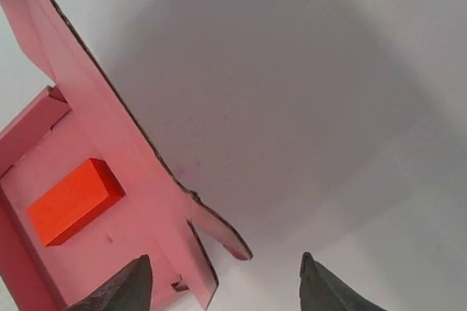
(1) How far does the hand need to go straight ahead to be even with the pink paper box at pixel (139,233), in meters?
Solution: 0.069 meters along the approach axis.
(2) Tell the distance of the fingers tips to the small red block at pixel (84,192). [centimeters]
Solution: The small red block at pixel (84,192) is 12.6 centimeters away.
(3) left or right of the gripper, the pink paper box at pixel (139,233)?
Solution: That's left.
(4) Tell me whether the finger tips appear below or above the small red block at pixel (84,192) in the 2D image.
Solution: The finger tips appear below the small red block at pixel (84,192) in the 2D image.
